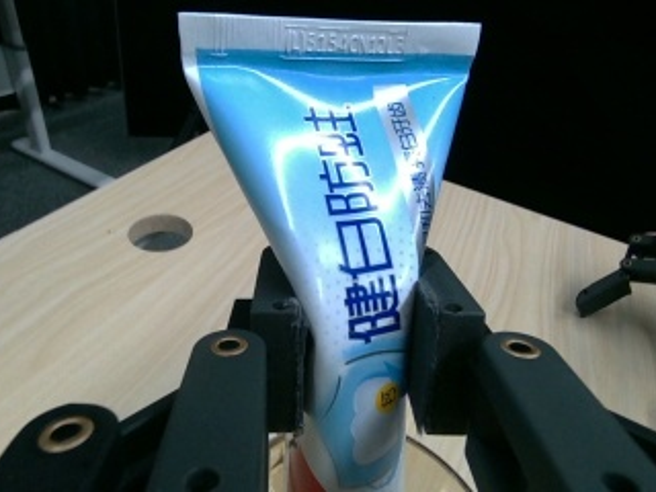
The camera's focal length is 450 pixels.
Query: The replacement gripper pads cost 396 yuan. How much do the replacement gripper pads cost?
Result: 396 yuan
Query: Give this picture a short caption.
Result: Gripper holding a toothpaste tube
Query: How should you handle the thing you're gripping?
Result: Hold it gently so that squeezing it doesn't force out the contents.
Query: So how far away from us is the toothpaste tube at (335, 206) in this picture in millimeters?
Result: 85 mm
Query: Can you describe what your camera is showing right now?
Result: A black two-fingered gripper is holding a blue and white tube with dark blue Chinese lettering above a light wooden table.
